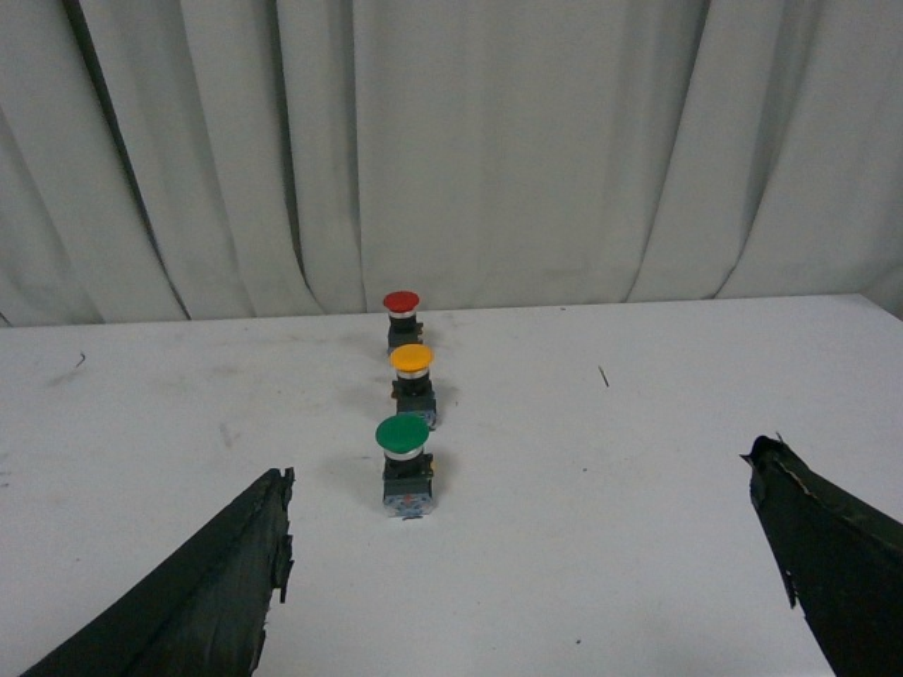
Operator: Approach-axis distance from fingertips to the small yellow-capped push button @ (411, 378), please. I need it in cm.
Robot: It's 32.9 centimeters.
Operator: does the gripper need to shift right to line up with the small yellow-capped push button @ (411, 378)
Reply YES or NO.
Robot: NO
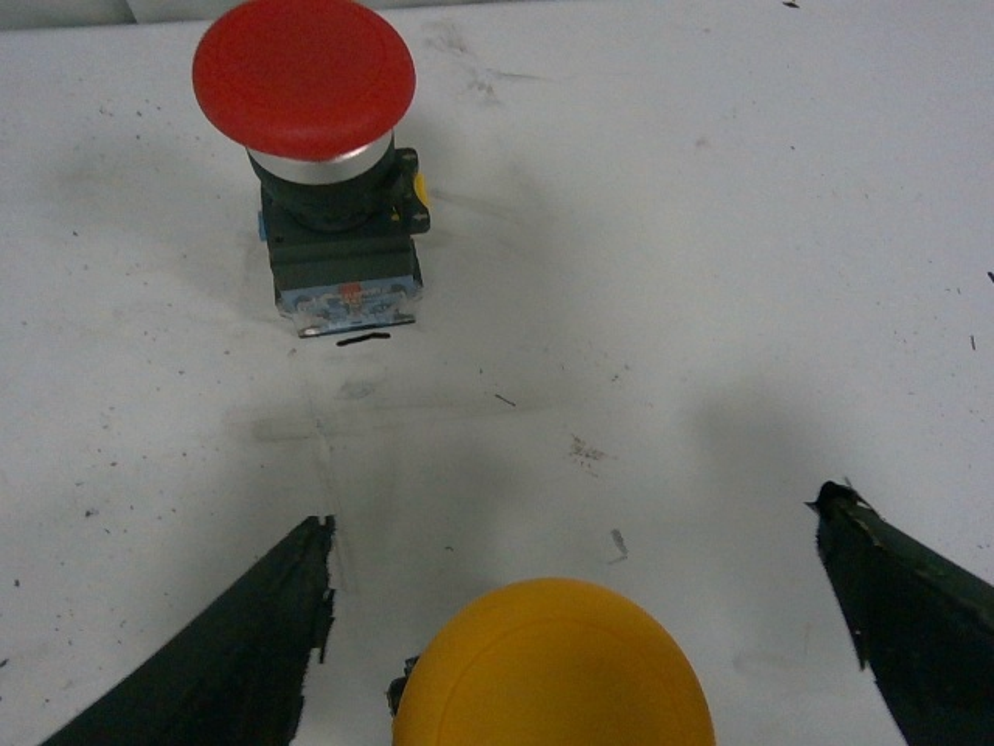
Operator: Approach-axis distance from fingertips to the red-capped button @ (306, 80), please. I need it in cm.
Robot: It's 4.6 centimeters.
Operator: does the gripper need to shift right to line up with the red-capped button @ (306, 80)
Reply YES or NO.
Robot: NO
